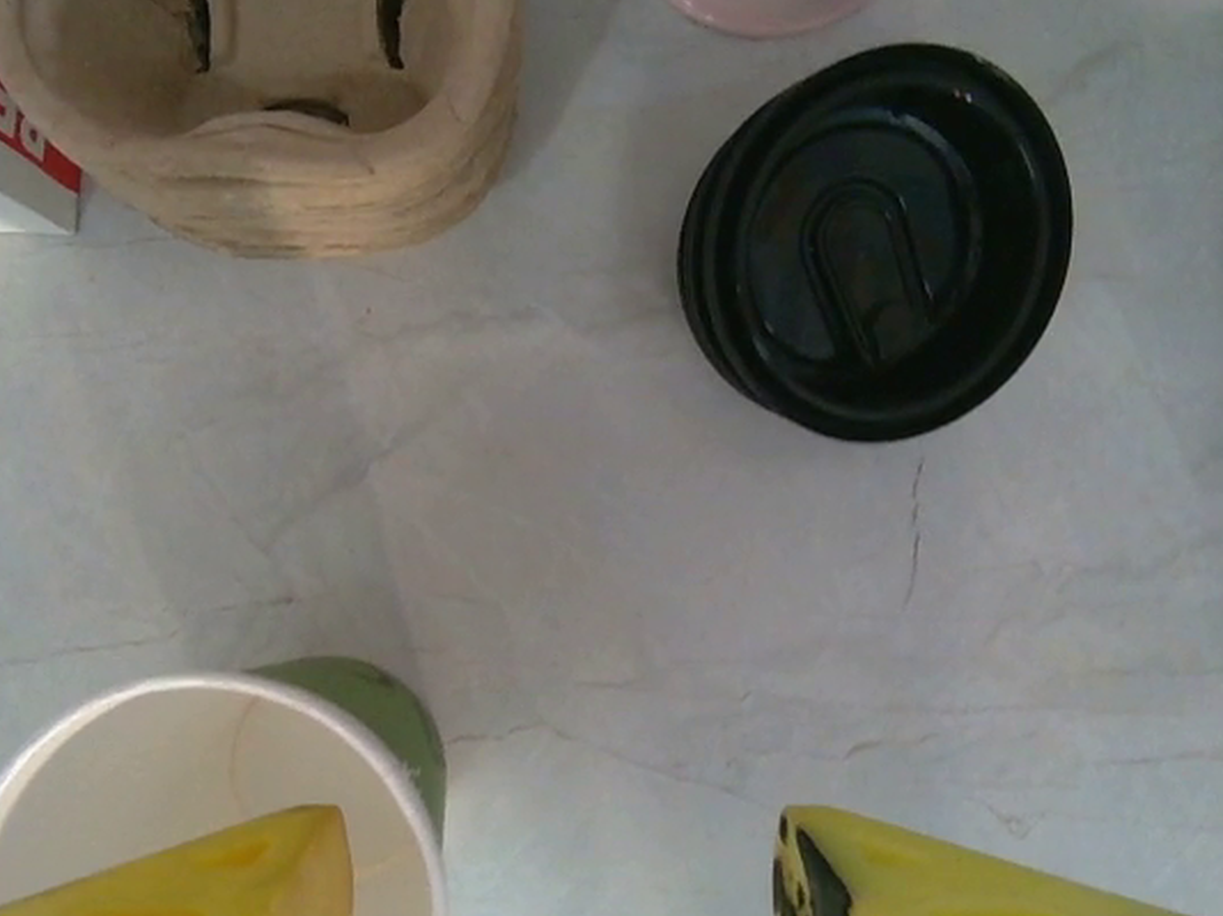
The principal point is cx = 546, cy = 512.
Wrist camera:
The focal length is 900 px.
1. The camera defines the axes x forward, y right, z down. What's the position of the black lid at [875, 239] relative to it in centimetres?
[22.5, 8.2, -6.8]
